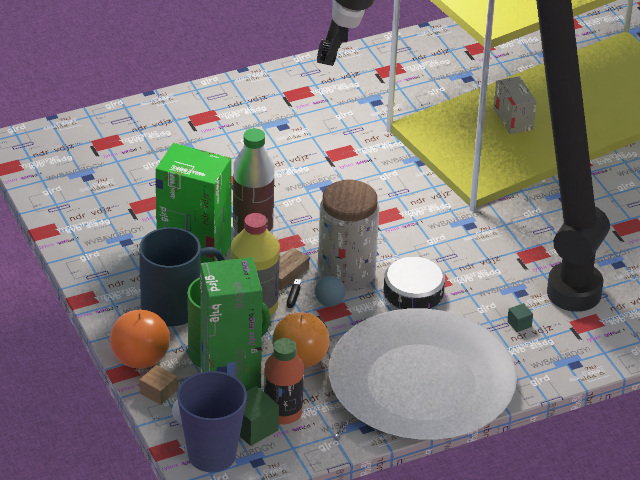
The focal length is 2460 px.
Which one is less deep in the scene, the cup at (212, 418) or the box at (514, 105)?
The cup
Estimate the distance from the camera to the cube at (520, 317).
Approximately 3.40 m
The mug at (170, 272) from the box at (514, 105), distance?
Approximately 0.65 m
What's the distance from my viewpoint to the mug at (170, 272)?
Approximately 3.33 m
Guess how far point (402, 420) is from the lens.
Approximately 3.26 m
